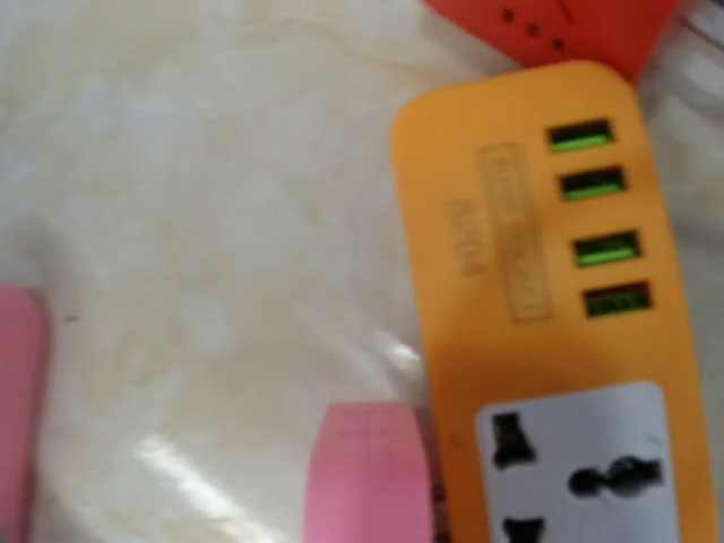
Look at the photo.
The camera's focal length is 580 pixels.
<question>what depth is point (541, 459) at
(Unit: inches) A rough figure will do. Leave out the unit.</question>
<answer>4</answer>
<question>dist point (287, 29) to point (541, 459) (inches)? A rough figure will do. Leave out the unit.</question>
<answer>5</answer>
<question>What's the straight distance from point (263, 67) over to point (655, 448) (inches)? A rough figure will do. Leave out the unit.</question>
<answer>5</answer>
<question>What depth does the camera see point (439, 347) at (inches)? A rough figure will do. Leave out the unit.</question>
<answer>4</answer>
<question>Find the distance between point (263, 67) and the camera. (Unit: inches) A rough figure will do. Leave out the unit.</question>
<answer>6</answer>
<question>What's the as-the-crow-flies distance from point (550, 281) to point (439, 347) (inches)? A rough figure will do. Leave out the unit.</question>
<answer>1</answer>
